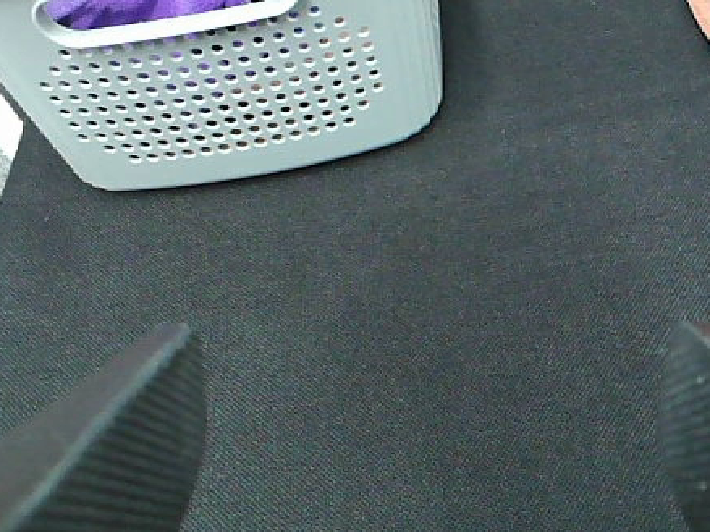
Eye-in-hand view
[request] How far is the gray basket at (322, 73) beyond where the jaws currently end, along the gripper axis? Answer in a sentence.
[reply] Along the tool axis, the gray basket at (322, 73) sits beyond the tool tip by 30.4 centimeters.
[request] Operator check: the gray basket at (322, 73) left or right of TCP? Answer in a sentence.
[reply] To grasp the gray basket at (322, 73), the jaws have to slide left.
